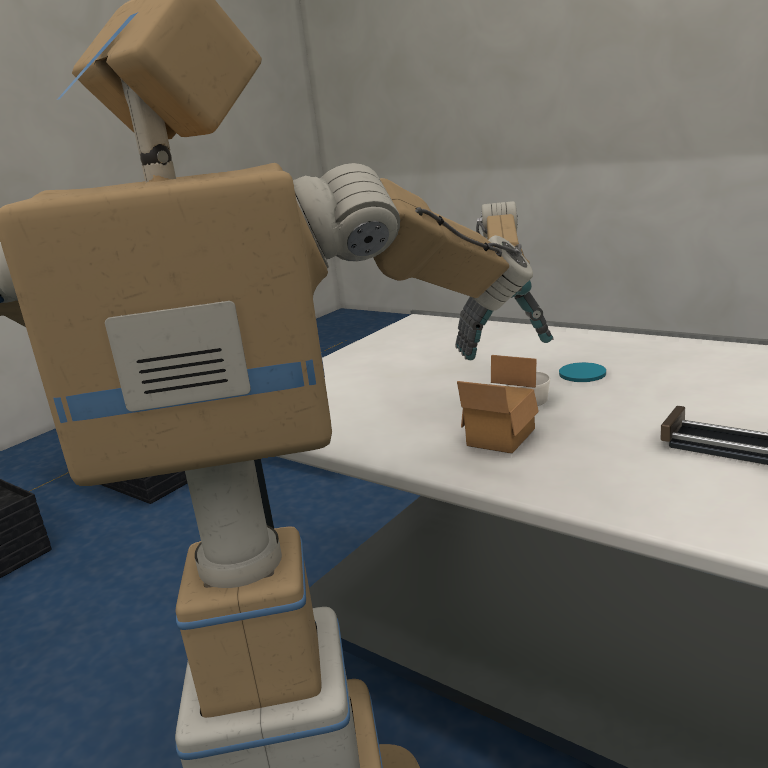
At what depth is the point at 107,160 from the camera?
415.8 centimetres

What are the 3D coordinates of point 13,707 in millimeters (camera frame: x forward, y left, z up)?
(2062, 1078, -941)

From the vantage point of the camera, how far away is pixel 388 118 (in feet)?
16.64

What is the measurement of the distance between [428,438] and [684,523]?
1.772ft

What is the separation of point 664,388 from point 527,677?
0.72 m

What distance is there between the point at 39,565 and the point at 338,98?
3914mm

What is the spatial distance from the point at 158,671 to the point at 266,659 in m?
1.30

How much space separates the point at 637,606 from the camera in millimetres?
1788

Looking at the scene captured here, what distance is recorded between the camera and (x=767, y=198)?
12.546 ft

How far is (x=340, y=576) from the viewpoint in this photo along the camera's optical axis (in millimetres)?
2043

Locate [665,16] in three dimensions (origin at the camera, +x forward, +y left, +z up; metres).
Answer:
(3.813, -1.515, 1.978)

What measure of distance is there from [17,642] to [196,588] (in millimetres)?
1703

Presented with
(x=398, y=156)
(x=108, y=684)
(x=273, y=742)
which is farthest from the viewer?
(x=398, y=156)

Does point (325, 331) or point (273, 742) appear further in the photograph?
point (325, 331)

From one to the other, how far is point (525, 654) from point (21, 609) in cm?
182.3

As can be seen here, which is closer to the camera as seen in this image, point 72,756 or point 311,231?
point 311,231

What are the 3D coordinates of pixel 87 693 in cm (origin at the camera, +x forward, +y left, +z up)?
(208.1, 87.1, -90.9)

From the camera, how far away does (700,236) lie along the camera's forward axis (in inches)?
161.18

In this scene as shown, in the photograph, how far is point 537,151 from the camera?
4.50 meters

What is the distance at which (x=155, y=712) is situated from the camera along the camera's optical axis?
1983 millimetres

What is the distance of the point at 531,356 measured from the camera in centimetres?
186.3

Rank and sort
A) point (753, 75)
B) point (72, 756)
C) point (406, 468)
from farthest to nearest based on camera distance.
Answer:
point (753, 75) > point (72, 756) > point (406, 468)

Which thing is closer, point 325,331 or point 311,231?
point 311,231
